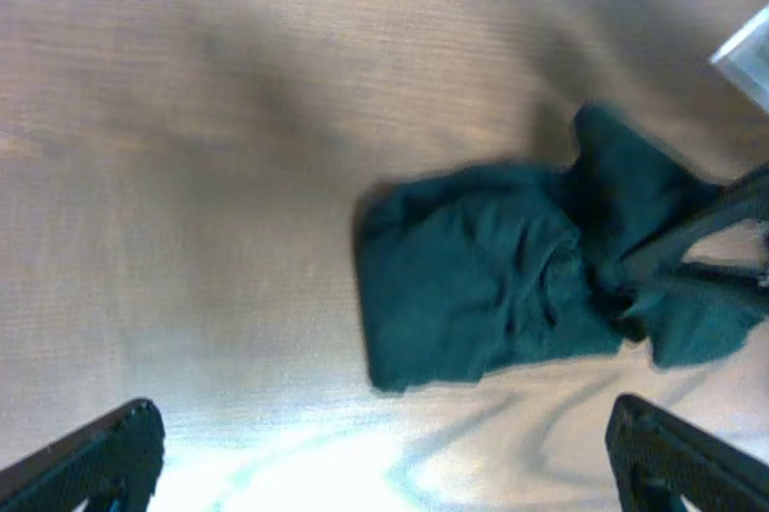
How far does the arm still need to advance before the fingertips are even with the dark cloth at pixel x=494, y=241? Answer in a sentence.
The dark cloth at pixel x=494, y=241 lies ahead of the gripper tips, along the gripper axis, by 20.6cm.
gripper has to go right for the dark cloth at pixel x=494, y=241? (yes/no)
yes
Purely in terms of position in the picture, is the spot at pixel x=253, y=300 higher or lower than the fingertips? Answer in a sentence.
The spot at pixel x=253, y=300 is higher in the picture.
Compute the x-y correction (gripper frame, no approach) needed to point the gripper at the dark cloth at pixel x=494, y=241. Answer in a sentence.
Aligning the claw with the dark cloth at pixel x=494, y=241 in the gripper frame takes 7.8cm right and 5.3cm down.
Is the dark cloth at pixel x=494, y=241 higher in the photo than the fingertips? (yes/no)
Yes.
